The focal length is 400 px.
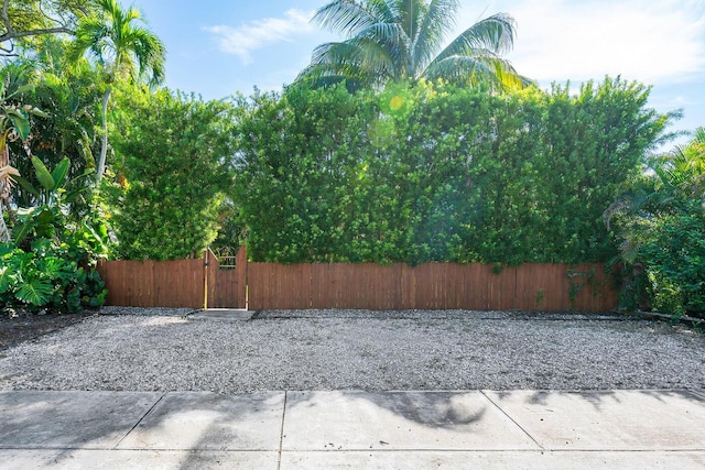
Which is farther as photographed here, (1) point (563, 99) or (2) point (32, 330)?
(1) point (563, 99)

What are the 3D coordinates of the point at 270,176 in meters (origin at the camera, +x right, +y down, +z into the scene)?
(-1.69, -1.20, 8.28)

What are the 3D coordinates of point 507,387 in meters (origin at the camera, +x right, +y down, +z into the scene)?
(1.66, 1.64, 4.31)

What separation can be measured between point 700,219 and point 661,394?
4.52m

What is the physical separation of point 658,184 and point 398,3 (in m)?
9.62

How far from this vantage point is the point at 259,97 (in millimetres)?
8484

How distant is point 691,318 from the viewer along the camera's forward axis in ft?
24.2

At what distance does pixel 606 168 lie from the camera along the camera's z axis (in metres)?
8.53

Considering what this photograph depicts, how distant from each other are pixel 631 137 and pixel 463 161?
3718mm

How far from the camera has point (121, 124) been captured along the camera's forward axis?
8.59 meters

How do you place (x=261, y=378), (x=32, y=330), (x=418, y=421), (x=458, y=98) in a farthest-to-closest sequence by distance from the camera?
(x=458, y=98) → (x=32, y=330) → (x=261, y=378) → (x=418, y=421)

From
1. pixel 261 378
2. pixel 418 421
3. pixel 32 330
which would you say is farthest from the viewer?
pixel 32 330

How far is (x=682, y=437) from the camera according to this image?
3260mm

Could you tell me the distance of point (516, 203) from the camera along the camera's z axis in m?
8.51

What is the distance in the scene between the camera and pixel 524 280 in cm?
877

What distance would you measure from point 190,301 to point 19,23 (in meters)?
15.7

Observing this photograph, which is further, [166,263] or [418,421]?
[166,263]

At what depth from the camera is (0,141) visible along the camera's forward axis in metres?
8.91

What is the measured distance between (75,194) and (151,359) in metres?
6.25

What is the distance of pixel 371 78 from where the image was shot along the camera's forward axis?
44.9ft

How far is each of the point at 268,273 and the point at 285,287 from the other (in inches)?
19.2

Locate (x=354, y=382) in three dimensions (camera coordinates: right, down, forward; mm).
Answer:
(18, 1615, 4395)

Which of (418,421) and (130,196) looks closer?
(418,421)
